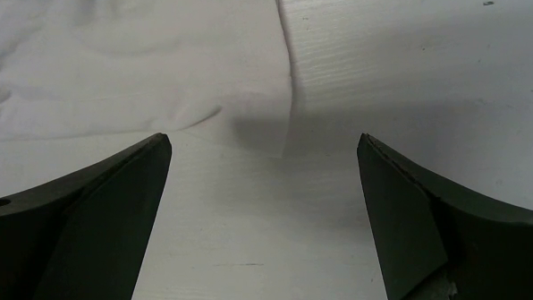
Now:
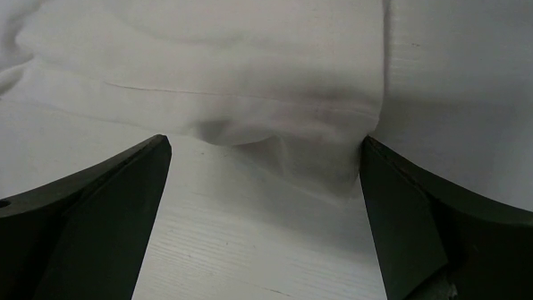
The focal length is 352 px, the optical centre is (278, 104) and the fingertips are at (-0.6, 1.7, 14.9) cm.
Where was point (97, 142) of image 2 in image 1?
[73, 158]
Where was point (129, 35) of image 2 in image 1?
[94, 56]
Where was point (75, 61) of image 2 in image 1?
[50, 88]
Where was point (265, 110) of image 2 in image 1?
[209, 94]
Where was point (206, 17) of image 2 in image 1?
[153, 30]
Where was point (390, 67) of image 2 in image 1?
[291, 44]
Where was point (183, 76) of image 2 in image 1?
[142, 80]
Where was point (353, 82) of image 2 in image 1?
[267, 58]
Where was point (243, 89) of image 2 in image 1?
[189, 80]
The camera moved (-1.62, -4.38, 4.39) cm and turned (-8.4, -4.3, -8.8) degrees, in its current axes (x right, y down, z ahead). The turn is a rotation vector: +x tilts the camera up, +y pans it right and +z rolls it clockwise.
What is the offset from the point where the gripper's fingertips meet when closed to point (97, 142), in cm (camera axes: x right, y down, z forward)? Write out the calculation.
Same point in image 1: (73, 158)
Lens distortion: small
Without the rotation = (73, 158) rotated by (8.4, 4.3, 8.8) degrees = (106, 77)
Parallax in y = 77 − 142 = -65 px
Pixels from centre = 77 − 104 = -27 px
Depth = (focal length × move down − pixels from centre × move ahead) ÷ parallax = (352 × (-4.38) − (-27) × 4.39) ÷ (-65) = (-1541.76 − (-118.53)) ÷ (-65) = -1423.23 ÷ (-65) = 21.9 cm
Right of the camera ≈ -11.5 cm
Down from the camera ≈ 2.4 cm
Offset = (right, down, depth) − fingertips = (-11.5, 2.4, 21.9) − (-0.6, 1.7, 14.9) = (-10.9, 0.7, 7.0) cm
If I closed now, would that point be between the fingertips? no
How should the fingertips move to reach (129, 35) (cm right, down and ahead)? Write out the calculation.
Same point in image 1: (94, 56)
Lens distortion: small
Without the rotation = (94, 56) rotated by (8.4, 4.3, 8.8) degrees = (134, -21)
Parallax in y = -21 − 35 = -56 px
Pixels from centre = -21 − 104 = -125 px
Depth = (focal length × move down − pixels from centre × move ahead) ÷ parallax = (352 × (-4.38) − (-125) × 4.39) ÷ (-56) = (-1541.76 − (-548.75)) ÷ (-56) = -993.01 ÷ (-56) = 17.7 cm
Right of the camera = (x − centre x) × depth ÷ focal length = (129 − 278) × 17.7 ÷ 352 = -7.5 cm
Down from the camera = (y − centre y) × depth ÷ focal length = (35 − 104) × 17.7 ÷ 352 = -3.5 cm
Offset = (right, down, depth) − fingertips = (-7.5, -3.5, 17.7) − (-0.6, 1.7, 14.9) = (-6.9, -5.2, 2.8) cm
If I closed now, would that point be between the fingertips? no
